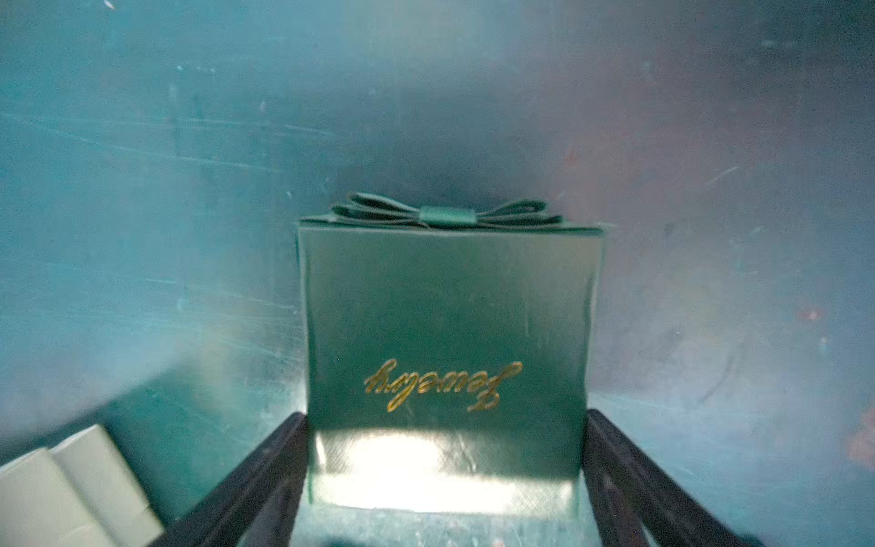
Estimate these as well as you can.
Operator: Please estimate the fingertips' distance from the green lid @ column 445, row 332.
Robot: Approx. 3.7 centimeters
